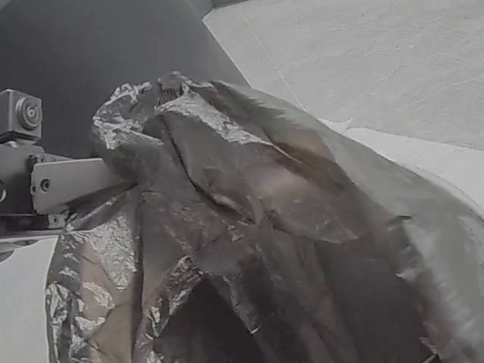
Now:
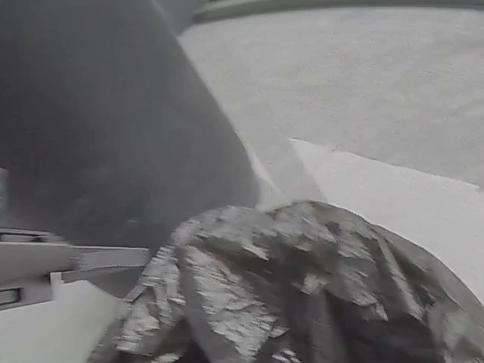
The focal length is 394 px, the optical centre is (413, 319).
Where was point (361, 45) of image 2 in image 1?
[380, 15]
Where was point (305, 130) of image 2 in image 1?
[330, 100]
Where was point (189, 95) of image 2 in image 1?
[216, 69]
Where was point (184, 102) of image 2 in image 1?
[212, 76]
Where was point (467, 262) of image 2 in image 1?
out of view
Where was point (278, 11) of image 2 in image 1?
out of view
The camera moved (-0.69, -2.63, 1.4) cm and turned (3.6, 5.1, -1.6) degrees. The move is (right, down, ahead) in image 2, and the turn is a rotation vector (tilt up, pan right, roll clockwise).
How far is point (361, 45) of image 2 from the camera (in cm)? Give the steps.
In image 1: (380, 15)
Lens distortion: too large to triangulate
Depth ≈ 73.2 cm
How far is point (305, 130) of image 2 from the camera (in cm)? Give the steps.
In image 1: (330, 100)
Lens distortion: too large to triangulate
Depth ≈ 62.9 cm
